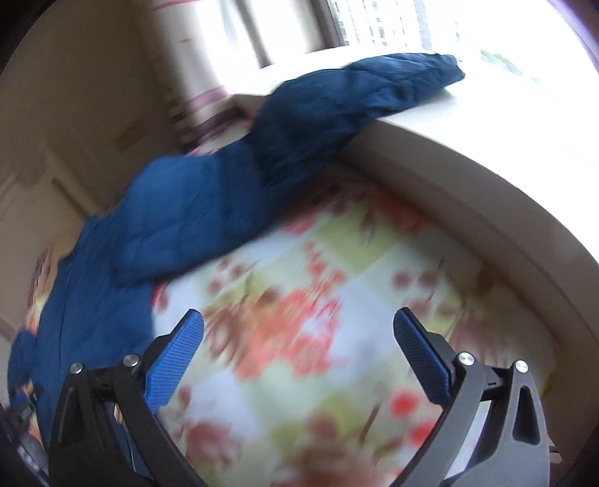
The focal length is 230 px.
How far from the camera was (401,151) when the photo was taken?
14.3cm

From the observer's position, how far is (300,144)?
7.10 inches

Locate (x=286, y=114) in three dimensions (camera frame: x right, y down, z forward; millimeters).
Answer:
(-11, -125, 193)

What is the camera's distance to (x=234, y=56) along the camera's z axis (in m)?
0.381

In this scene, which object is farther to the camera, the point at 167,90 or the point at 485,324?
the point at 167,90

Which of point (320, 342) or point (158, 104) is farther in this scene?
point (158, 104)

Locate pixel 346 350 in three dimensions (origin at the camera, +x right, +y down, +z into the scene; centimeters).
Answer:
(2.8, 6.1, 12.5)

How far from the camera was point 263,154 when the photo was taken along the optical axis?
22.0 cm

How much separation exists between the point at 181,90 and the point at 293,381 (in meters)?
0.508

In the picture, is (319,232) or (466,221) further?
(319,232)

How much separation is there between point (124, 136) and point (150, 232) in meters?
1.018

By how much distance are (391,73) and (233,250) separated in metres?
0.208

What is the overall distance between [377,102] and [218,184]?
192 millimetres

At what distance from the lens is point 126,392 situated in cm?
4.6

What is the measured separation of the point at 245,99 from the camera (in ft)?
1.166

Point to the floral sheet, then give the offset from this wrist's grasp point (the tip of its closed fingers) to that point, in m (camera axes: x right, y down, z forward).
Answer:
[317, 318], offset (0.011, 0.009, 0.013)

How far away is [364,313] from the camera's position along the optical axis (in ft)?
0.441

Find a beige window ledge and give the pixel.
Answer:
[467, 195]

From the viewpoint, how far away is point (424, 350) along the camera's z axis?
2.92 inches
